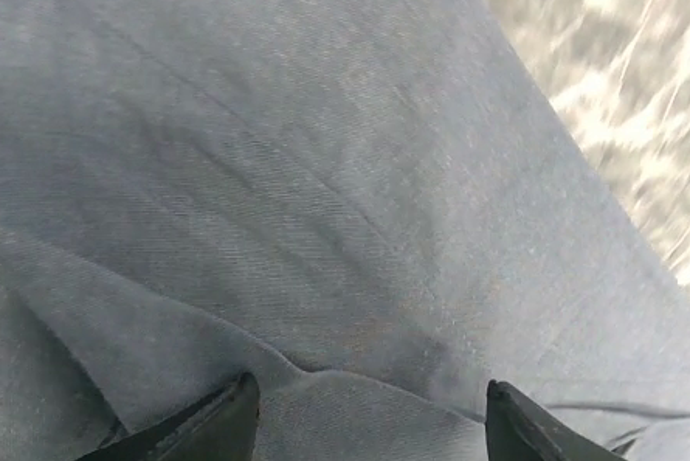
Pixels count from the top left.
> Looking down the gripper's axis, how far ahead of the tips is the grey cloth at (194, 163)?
2.3 cm.
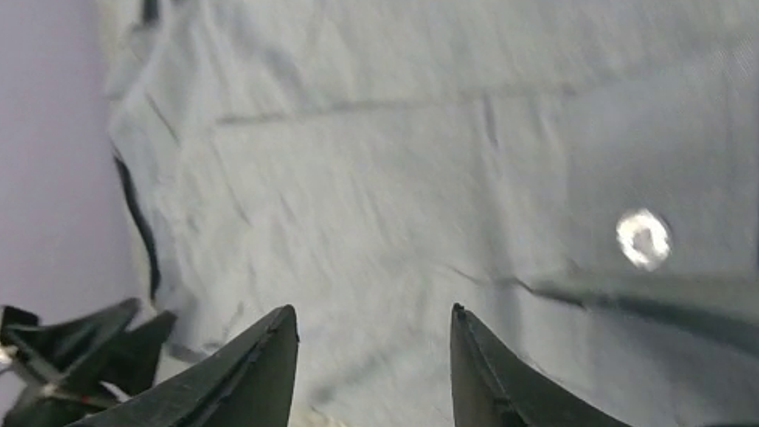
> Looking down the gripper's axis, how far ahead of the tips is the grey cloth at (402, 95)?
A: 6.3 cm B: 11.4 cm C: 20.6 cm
B: 11.4 cm
